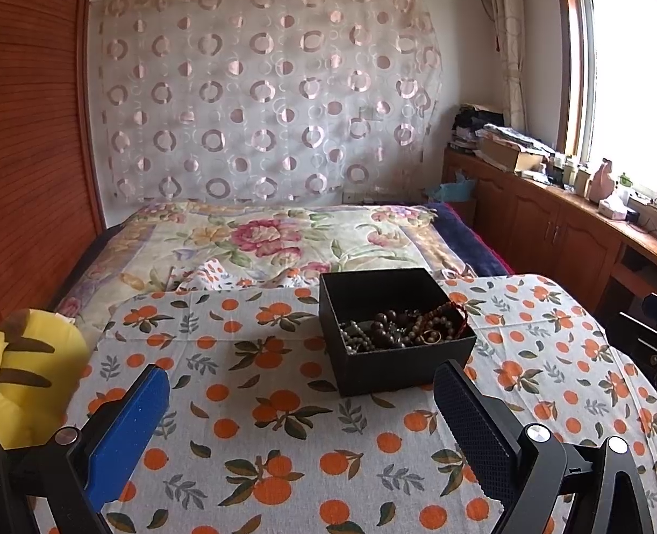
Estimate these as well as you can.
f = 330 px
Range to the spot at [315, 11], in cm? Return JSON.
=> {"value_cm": 160.6}
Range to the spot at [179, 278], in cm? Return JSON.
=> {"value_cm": 90.6}
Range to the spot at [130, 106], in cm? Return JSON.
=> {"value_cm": 164.8}
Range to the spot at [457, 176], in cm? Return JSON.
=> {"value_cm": 202.9}
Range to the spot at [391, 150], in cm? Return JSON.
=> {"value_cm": 211.2}
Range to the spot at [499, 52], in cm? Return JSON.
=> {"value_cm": 176.7}
